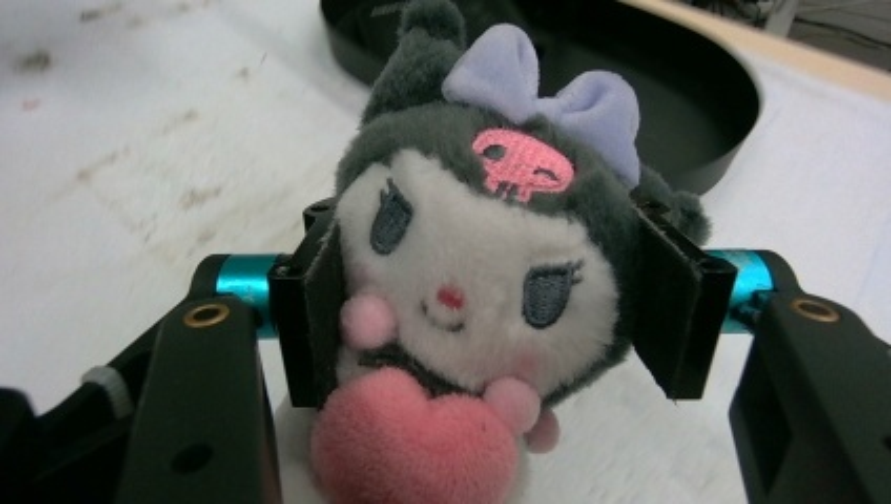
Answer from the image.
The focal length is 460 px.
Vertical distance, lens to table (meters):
0.183
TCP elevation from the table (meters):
0.087
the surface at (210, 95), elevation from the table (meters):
0.000
